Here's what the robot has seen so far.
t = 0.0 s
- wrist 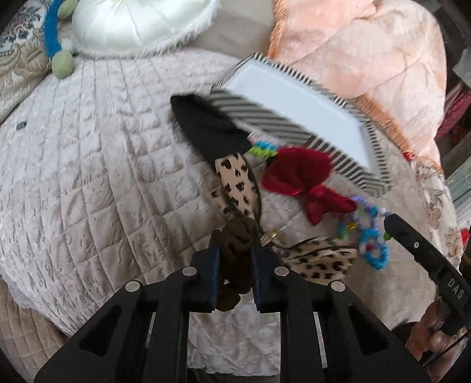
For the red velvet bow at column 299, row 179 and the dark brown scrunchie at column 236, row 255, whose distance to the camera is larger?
the red velvet bow
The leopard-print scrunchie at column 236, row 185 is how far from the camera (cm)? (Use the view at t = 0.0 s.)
14.1 cm
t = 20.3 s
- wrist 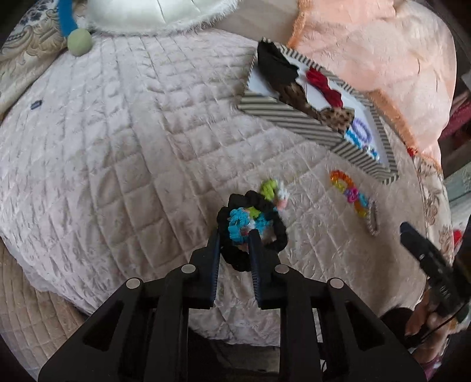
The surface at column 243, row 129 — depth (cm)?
20.6 cm
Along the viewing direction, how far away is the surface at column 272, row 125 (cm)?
22.2 cm
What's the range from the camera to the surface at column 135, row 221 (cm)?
13.6 cm
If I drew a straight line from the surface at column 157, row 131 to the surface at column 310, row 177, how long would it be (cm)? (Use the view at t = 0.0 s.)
17.4 cm
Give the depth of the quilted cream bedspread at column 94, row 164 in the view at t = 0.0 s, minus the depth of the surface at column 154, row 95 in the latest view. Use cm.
-3.1 cm
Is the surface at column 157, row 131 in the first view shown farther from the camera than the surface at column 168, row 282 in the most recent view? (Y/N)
Y
